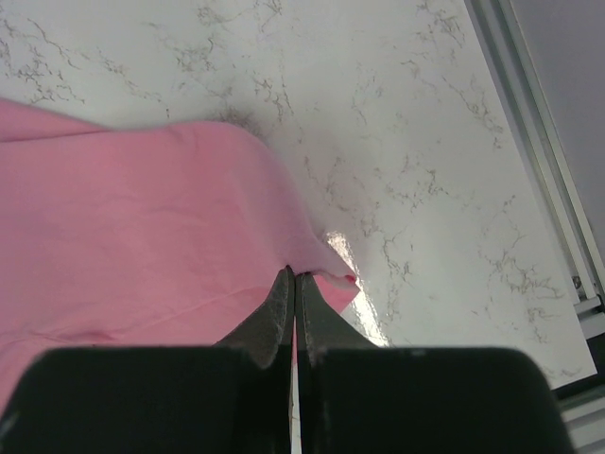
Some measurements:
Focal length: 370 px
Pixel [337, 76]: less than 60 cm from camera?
yes

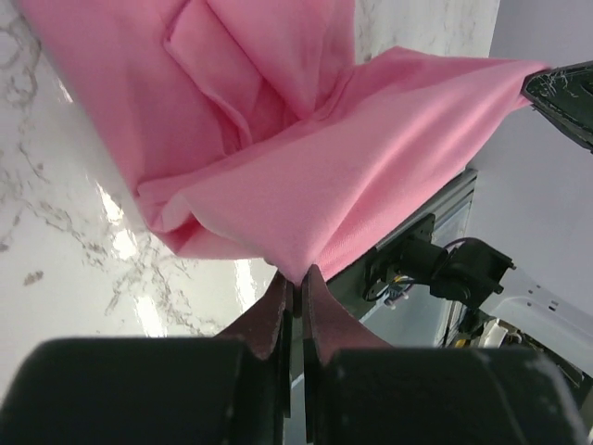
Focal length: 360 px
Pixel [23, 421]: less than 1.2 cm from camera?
no

